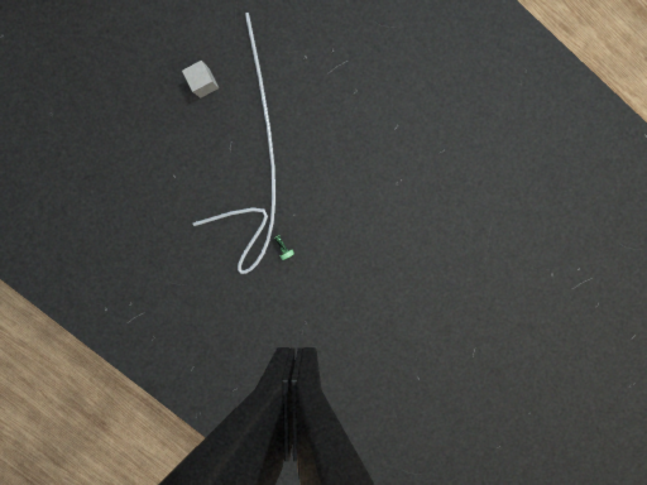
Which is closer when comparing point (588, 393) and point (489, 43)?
point (489, 43)

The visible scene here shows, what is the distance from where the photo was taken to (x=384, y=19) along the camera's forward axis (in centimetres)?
37.5

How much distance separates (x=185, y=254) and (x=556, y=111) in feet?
1.428

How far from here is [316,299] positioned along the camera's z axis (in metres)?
0.412

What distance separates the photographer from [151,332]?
42.0cm

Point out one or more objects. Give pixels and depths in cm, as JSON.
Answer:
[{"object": "bolt", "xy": [283, 248], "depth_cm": 39.5}, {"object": "cube", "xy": [200, 78], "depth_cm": 36.3}]

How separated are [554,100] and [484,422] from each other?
14.66 inches

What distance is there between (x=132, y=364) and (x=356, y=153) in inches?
14.15

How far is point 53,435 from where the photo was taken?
4.070ft

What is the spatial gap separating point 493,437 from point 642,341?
0.203 m

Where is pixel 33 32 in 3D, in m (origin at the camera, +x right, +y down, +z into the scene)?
(-0.309, -0.224, 0.382)

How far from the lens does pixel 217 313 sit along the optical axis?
416mm

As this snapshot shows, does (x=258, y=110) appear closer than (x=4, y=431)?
Yes

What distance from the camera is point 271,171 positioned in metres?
0.395

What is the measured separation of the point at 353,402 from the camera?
1.398 ft

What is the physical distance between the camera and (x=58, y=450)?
1247mm

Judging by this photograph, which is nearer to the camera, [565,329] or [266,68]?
[266,68]

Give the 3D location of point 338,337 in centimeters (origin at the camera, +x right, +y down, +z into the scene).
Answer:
(1.7, 11.1, 41.7)
